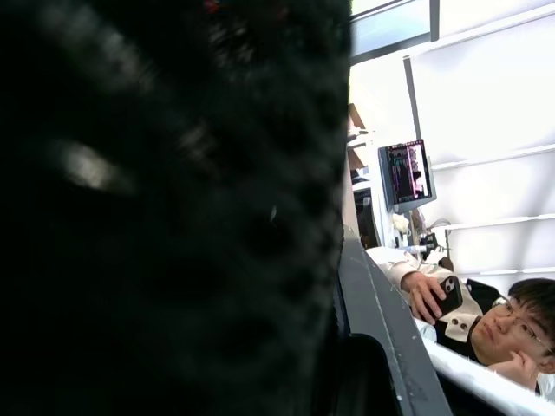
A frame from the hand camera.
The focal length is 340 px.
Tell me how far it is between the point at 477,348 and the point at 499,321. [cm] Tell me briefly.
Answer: Best guess: 9.0 cm.
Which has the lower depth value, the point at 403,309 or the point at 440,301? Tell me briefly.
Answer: Going with the point at 403,309.
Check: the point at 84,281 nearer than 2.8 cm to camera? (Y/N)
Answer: N.
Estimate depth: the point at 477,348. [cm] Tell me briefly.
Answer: About 87.1 cm.
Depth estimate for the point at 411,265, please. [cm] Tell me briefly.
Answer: Somewhere near 98.3 cm.
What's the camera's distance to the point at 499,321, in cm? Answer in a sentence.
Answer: That's 87.0 cm.
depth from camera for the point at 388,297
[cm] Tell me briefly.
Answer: Around 7.1 cm.
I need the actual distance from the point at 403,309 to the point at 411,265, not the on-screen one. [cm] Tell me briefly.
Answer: About 99.2 cm, straight-line.
